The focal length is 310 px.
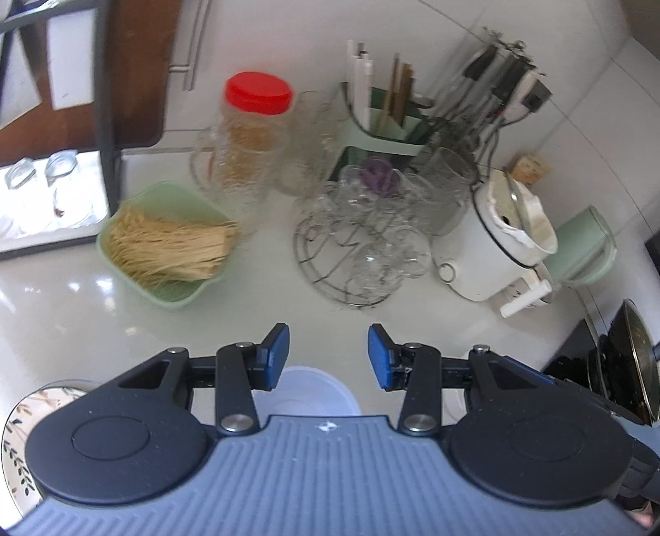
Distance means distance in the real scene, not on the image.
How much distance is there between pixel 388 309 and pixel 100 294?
386 mm

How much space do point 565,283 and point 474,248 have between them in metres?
0.42

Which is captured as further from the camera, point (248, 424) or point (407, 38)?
point (407, 38)

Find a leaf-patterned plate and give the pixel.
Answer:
[15,429]

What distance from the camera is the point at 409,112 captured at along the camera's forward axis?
48.8 cm

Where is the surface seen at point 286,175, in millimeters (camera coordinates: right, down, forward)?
(-67, -142, 461)

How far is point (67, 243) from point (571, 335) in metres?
1.06

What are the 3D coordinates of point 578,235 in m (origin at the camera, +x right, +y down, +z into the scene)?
(0.616, -0.075, 0.584)

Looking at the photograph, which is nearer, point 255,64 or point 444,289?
point 255,64

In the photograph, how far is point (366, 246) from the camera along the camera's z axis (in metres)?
0.36

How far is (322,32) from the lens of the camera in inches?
13.52

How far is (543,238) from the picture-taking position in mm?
466

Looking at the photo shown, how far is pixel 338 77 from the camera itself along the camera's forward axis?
1.377 feet

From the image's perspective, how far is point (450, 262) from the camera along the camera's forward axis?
0.49 m

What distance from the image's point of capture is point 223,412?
6.3 cm

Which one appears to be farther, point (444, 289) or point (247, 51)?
point (444, 289)

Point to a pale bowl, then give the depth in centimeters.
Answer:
[313, 392], 31.1 centimeters

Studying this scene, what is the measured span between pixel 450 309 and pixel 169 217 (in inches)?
17.71

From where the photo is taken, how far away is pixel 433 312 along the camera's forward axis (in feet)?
1.57
